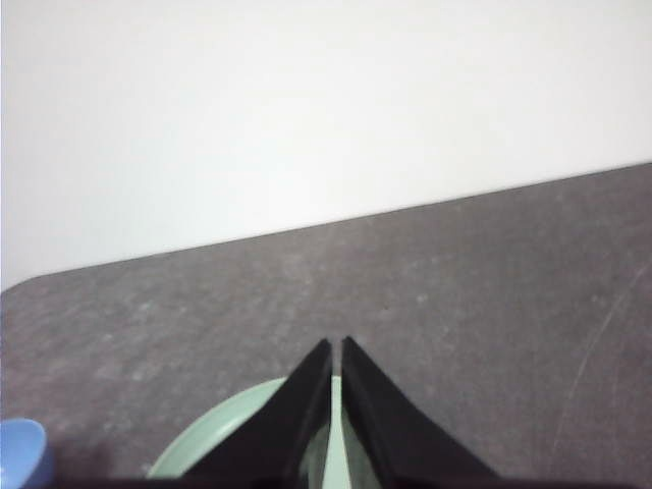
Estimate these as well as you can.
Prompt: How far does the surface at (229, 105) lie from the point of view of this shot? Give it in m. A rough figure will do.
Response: 0.71 m.

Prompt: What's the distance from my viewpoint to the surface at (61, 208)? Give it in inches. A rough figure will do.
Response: 33 in.

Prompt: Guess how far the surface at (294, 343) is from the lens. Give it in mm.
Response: 493 mm.

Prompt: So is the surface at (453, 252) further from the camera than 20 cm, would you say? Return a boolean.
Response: True

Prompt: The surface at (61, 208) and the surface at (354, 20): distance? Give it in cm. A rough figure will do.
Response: 61 cm.

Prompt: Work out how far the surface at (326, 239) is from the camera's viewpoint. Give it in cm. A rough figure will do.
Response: 72 cm.

